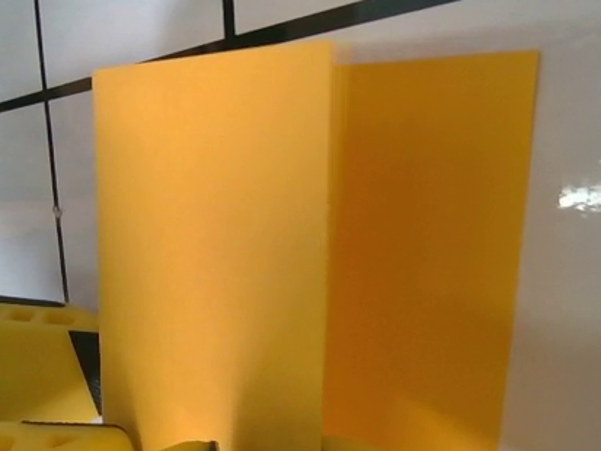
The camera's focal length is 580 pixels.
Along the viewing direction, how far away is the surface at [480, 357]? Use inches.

3.8 inches

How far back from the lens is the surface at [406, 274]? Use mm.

105 millimetres

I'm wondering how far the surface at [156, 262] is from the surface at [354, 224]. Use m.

0.038 metres

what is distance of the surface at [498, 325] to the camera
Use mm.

95 millimetres

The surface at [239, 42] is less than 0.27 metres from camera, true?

Yep

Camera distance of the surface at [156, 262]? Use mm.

108 millimetres

